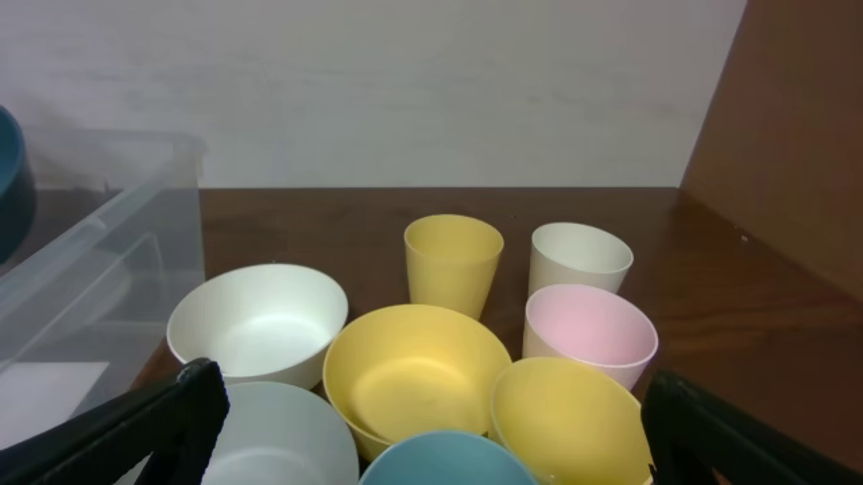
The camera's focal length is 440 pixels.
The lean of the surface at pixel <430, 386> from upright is 89°.
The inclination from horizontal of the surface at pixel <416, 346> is 76°.
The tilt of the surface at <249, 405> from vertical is 16°.
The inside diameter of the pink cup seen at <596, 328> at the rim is 0.074 m.
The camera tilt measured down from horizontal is 30°.
